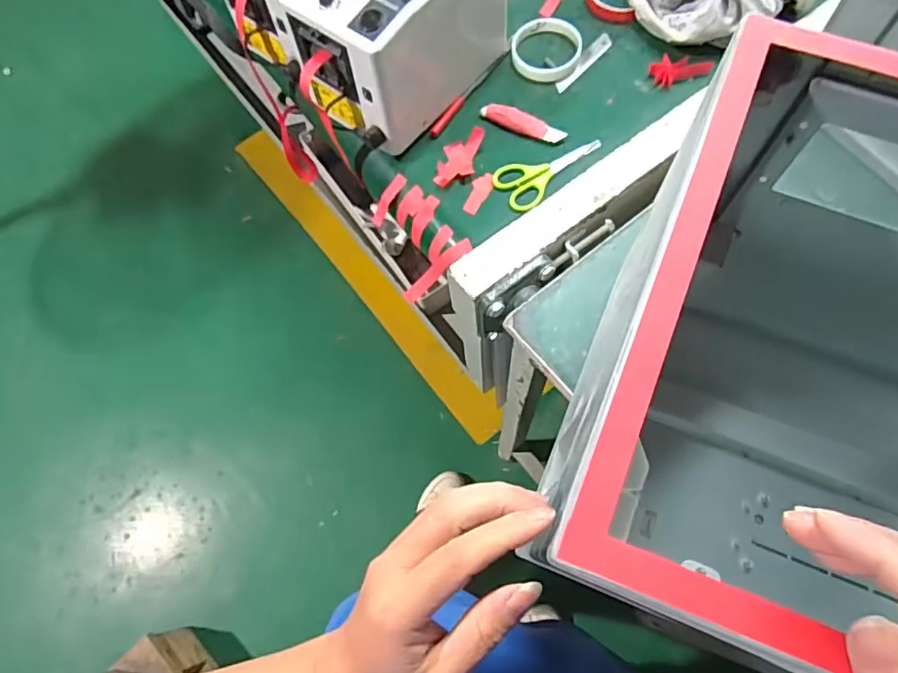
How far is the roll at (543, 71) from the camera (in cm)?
69.6
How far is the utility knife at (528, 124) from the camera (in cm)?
66.3
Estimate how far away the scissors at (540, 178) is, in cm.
64.4
